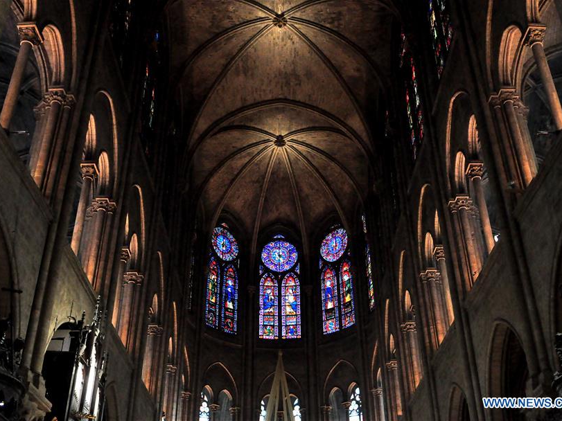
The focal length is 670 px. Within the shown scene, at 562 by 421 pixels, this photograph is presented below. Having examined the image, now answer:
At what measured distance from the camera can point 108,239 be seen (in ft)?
56.8

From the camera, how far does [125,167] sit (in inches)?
739

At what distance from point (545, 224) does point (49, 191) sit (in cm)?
961

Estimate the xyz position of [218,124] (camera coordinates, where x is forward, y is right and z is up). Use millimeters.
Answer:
(30575, -2862, 3928)

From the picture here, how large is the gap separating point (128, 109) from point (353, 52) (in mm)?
11445

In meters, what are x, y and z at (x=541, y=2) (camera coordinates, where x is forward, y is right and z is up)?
(15.06, 5.89, 4.70)

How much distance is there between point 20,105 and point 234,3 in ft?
30.0

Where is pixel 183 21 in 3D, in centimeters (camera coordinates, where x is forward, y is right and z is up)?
(2643, -388, 749)

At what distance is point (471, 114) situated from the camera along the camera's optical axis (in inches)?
669

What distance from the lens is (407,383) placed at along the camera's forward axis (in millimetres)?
24130

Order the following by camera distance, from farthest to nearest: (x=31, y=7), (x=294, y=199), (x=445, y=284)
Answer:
(x=294, y=199) → (x=445, y=284) → (x=31, y=7)

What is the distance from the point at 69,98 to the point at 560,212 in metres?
10.2

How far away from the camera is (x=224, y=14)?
2648cm

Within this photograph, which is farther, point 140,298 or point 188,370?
point 188,370

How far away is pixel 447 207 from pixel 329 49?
12.2 m

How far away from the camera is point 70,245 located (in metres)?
14.5

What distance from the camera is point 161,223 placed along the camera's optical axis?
24464mm

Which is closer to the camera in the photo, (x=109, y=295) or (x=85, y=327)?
(x=85, y=327)

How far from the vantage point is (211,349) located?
32715mm

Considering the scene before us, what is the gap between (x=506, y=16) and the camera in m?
14.5

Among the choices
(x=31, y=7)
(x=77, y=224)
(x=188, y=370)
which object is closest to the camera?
(x=31, y=7)

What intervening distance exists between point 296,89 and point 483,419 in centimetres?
1893

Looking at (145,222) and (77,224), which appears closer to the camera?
(77,224)
